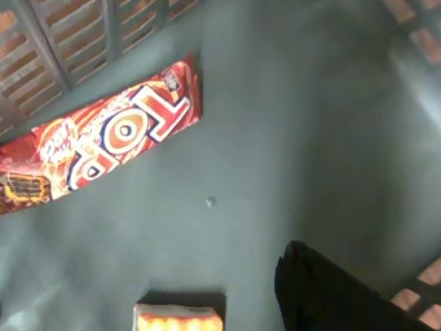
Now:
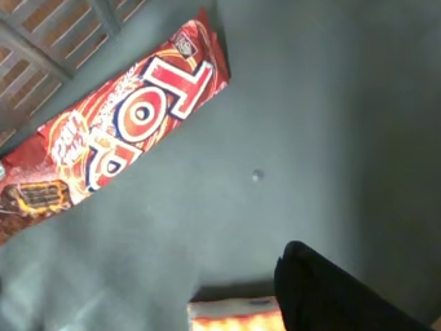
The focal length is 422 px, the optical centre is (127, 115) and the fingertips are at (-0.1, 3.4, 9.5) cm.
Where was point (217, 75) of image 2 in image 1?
[192, 110]
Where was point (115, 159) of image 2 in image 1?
[96, 166]
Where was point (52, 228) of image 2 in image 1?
[26, 218]
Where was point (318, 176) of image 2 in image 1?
[262, 211]
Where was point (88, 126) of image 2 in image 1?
[78, 133]
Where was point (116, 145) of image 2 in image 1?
[98, 154]
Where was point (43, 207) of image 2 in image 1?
[25, 197]
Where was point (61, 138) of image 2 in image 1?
[51, 140]
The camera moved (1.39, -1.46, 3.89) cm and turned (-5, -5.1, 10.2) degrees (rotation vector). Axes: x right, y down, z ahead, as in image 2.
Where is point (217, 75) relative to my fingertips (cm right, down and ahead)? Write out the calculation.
Match in image 1: (192, 110)
Lens distortion: small
Corrected for the turn = (192, 110) rotated by (5, 5.1, -10.2) degrees = (226, 58)
Disparity in y = 58 - 75 = -17 px
Pixels from centre = 58 - 115 = -57 px
Depth = (focal length × move down - pixels from centre × move ahead) / disparity = (422 × (-1.46) - (-57) × 3.89) / (-17) = (-616.12 - (-221.73)) / (-17) = -394.39 / (-17) = 23.2 cm
Right of the camera = (x - centre x) × depth / focal length = (217 - 127) × 23.2 / 422 = 4.9 cm
Down from the camera = (y - centre y) × depth / focal length = (75 - 115) × 23.2 / 422 = -2.2 cm
From the fingertips = (right, down, depth) - fingertips = (4.9, -2.2, 23.2) - (-0.1, 3.4, 9.5) = (5.0, -5.6, 13.7) cm
Between the fingers? no
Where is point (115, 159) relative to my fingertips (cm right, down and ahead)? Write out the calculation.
Match in image 1: (96, 166)
Lens distortion: small
Corrected for the turn = (96, 166) rotated by (5, 5.1, -10.2) degrees = (140, 130)
Disparity in y = 130 - 159 = -29 px
Pixels from centre = 130 - 115 = 15 px
Depth = (focal length × move down - pixels from centre × move ahead) / disparity = (422 × (-1.46) - 15 × 3.89) / (-29) = (-616.12 - 58.35) / (-29) = -674.47 / (-29) = 23.3 cm
Right of the camera = (x - centre x) × depth / focal length = (115 - 127) × 23.3 / 422 = -0.7 cm
Down from the camera = (y - centre y) × depth / focal length = (159 - 115) × 23.3 / 422 = 2.4 cm
From the fingertips = (right, down, depth) - fingertips = (-0.7, 2.4, 23.3) - (-0.1, 3.4, 9.5) = (-0.6, -1.0, 13.8) cm
Between the fingers? no
